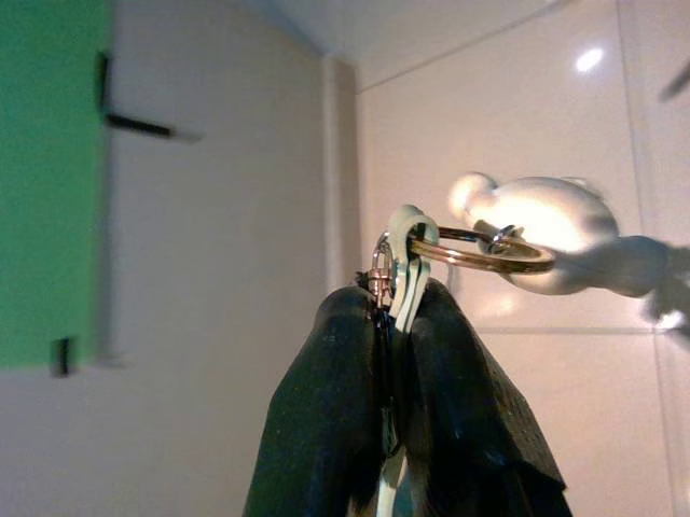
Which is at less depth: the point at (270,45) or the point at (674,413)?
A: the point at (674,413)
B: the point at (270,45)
A
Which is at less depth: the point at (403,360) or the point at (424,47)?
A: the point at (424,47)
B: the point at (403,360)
B
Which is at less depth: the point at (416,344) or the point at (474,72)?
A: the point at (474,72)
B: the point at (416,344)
B
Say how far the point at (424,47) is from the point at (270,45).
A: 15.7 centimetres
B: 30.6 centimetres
B
